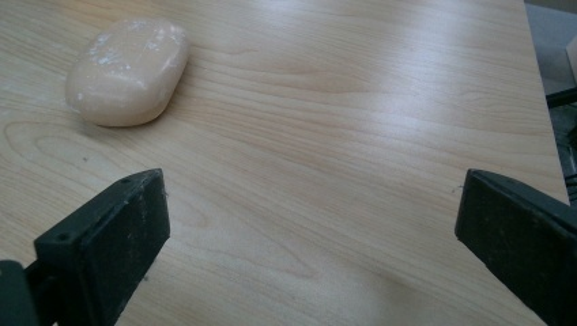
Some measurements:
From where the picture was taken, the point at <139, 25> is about 18 cm away.
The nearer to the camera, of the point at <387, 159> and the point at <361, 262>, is the point at <361, 262>.
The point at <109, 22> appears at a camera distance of 23 cm.
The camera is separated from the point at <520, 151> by 16 cm.
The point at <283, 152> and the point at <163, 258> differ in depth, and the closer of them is the point at <163, 258>.
